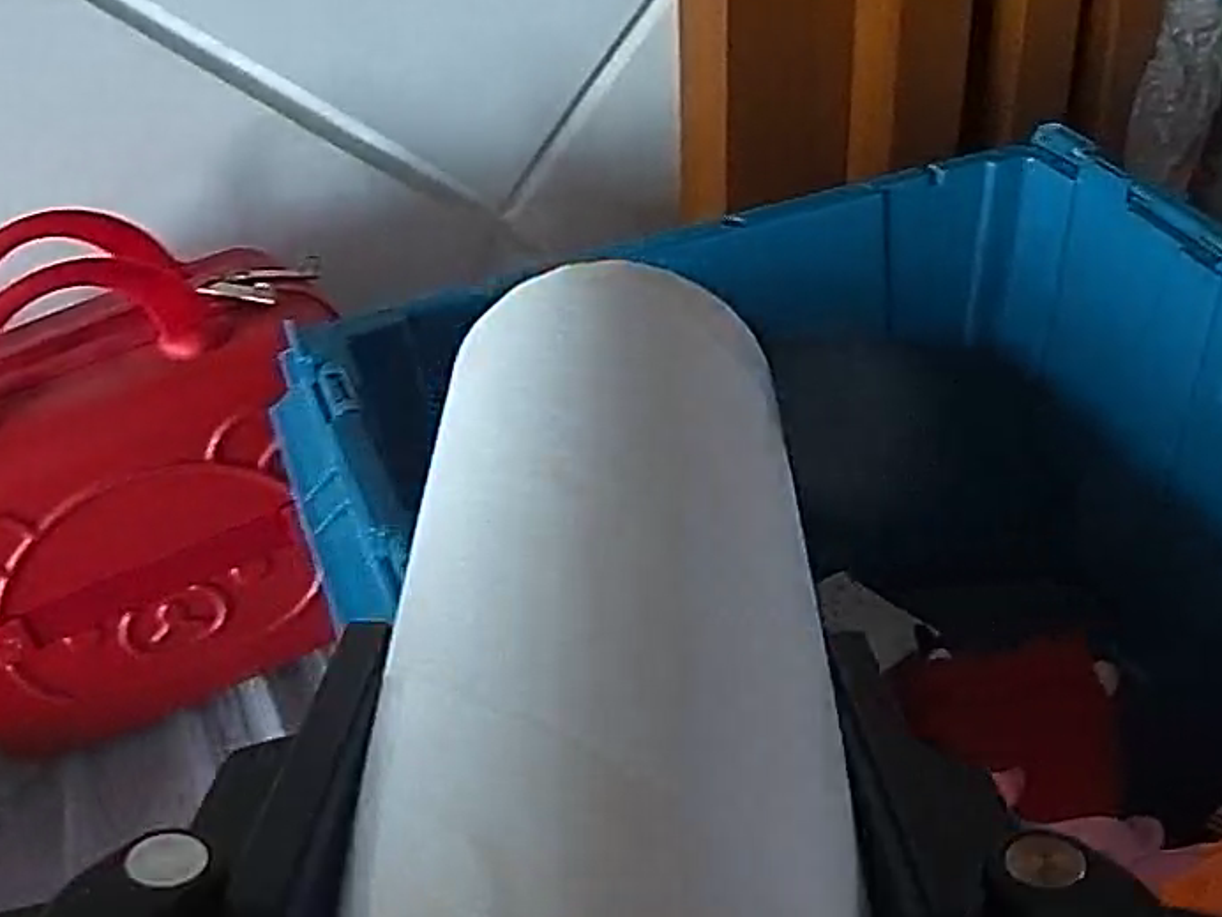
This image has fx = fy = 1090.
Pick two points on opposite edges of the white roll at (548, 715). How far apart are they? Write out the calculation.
Physical span ≈ 4.1 cm
Edge pixels: (382, 684), (844, 770)
Span in pixels = √((844 - 382)² + (770 - 684)²) = 470 px
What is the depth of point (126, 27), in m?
0.602
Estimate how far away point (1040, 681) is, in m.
0.471
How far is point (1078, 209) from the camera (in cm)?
51.2
